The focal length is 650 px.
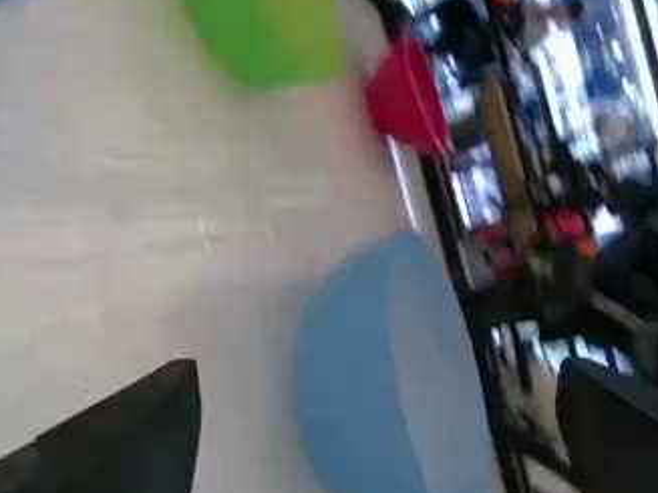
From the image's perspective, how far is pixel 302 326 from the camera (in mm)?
417

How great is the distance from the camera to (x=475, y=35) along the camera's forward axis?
11.587 feet

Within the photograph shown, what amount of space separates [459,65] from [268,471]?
3503mm

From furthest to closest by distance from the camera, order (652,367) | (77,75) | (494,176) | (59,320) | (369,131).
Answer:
(494,176) → (369,131) → (652,367) → (77,75) → (59,320)

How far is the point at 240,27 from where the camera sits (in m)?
0.376

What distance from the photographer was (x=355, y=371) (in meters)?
0.356

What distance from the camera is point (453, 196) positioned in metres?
0.783

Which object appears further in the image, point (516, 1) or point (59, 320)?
point (516, 1)

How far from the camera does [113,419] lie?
0.262 feet

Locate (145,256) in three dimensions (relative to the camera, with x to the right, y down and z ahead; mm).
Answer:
(-81, 5, 286)

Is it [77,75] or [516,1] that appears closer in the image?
[77,75]

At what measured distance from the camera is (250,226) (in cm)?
39.4

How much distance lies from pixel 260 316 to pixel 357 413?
78mm

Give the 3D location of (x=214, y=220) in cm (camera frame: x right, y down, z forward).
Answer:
(-6.3, -1.4, 35.6)

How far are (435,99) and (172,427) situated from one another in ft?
2.009

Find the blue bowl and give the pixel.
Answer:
(395, 393)

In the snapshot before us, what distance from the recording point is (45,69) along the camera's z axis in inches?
10.06
